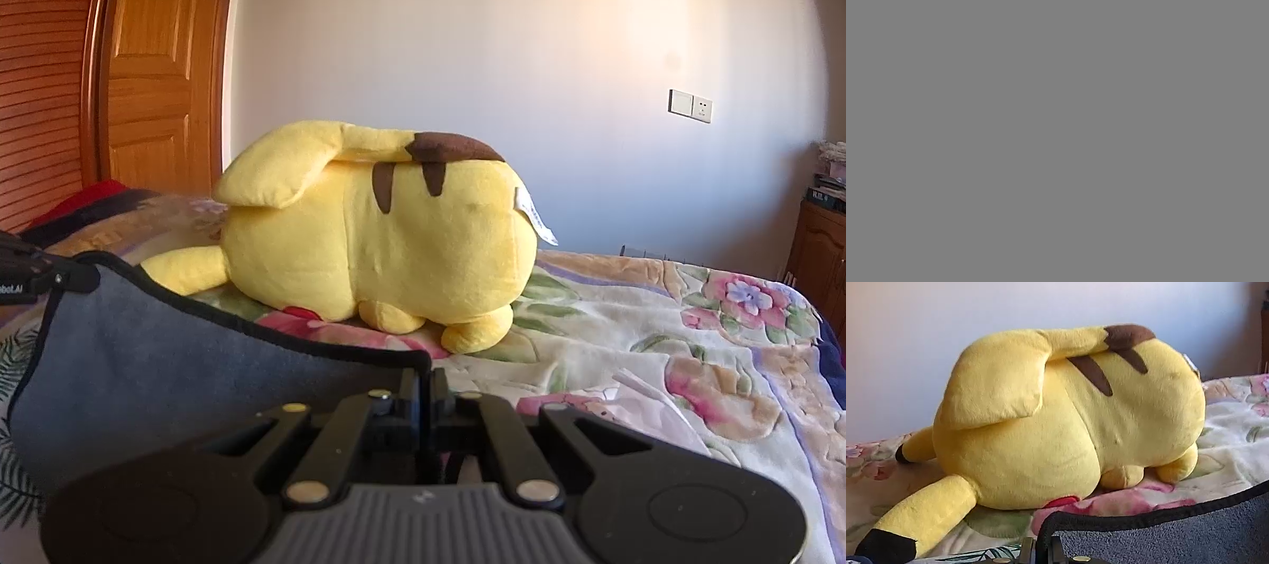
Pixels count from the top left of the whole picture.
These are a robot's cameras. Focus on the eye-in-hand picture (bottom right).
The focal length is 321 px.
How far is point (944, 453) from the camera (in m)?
0.375
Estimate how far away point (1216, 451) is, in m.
0.469
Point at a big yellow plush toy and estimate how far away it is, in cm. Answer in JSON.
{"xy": [1063, 431], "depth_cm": 37.3}
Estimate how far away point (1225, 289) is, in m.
1.214
